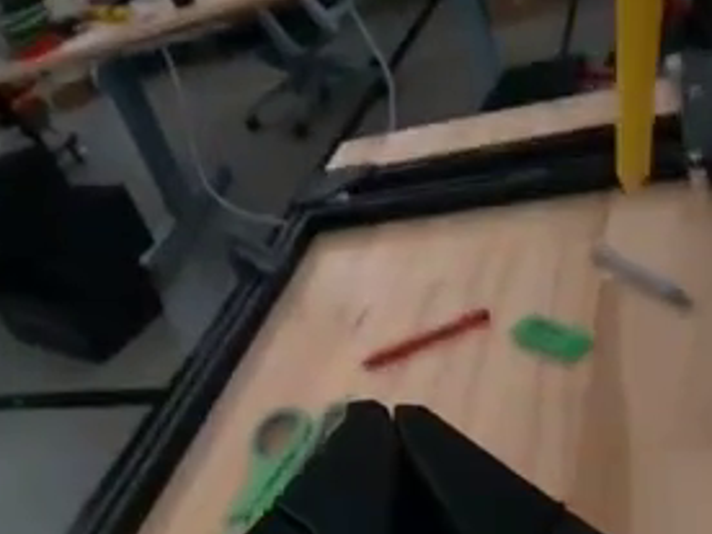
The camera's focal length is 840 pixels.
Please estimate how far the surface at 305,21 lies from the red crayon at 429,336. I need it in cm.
302.9 centimeters
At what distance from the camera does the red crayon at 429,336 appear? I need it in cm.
54.2 centimeters
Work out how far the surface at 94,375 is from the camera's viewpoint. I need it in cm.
238.6 centimeters
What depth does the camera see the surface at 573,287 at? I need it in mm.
541 millimeters
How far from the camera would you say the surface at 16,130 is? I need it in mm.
2389 millimeters
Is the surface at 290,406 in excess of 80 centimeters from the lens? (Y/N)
N
